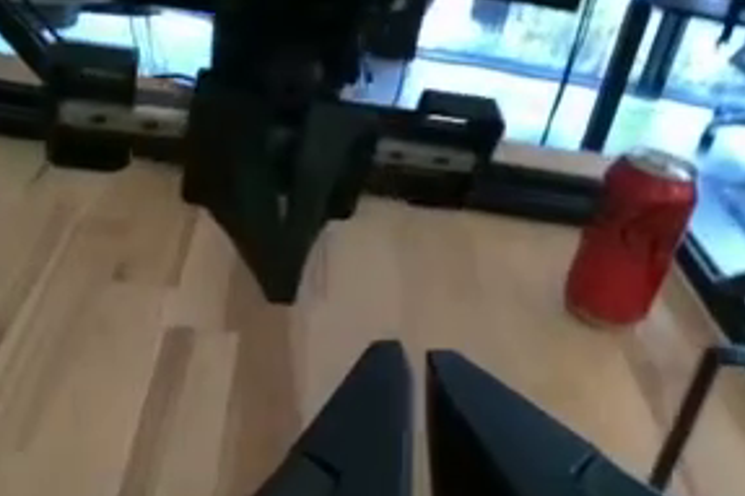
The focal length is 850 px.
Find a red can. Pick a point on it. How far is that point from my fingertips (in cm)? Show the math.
Where the fingertips would meet: at (437, 380), depth ≈ 10.9 cm
Red can: at (647, 196), depth ≈ 56.6 cm
Forward = object depth - fingertip depth = 56.6 - 10.9 = 45.7 cm
Right of the fingertips ≈ 18.5 cm
Down from the fingertips ≈ -4.6 cm
Total distance = sqrt(forward^2 + right^2 + down^2) = sqrt(45.7^2 + 18.5^2 + (-4.6)^2) = 49.5 cm
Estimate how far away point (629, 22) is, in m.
2.638
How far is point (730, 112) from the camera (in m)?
3.640
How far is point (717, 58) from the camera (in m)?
3.668
